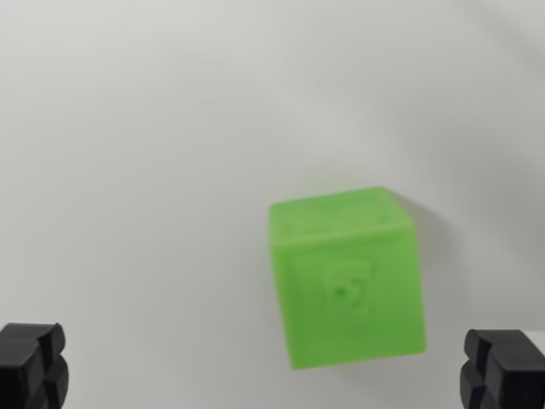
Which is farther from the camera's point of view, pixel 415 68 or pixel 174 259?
pixel 174 259

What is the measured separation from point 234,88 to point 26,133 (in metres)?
0.093

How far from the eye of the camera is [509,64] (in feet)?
0.703

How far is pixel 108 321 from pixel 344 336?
0.122 meters

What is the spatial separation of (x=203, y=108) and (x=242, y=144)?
2.3cm

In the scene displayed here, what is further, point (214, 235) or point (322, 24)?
point (214, 235)

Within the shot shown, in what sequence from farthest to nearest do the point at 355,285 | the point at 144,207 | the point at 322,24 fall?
the point at 144,207, the point at 322,24, the point at 355,285

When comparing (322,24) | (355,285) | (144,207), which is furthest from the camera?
(144,207)

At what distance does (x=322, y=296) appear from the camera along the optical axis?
186mm

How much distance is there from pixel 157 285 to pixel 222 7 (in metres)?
0.129

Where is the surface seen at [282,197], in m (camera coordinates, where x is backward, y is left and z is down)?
(-0.230, -0.005, -0.003)

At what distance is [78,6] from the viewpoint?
0.207 m

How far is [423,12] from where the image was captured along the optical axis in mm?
209

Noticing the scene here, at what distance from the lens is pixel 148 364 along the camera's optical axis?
0.252 metres

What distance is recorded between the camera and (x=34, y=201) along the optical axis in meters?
0.229

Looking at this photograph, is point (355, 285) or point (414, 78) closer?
point (355, 285)

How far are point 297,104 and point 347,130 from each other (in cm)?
2.5

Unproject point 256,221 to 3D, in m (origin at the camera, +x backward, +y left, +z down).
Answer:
(-0.233, 0.007, 0.008)

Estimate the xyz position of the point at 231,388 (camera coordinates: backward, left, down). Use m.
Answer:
(-0.257, 0.021, 0.094)

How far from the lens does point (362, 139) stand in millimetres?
222

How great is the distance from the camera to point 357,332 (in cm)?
18.9

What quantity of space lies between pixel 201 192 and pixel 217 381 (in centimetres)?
9.9

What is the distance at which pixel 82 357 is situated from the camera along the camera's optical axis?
251 mm
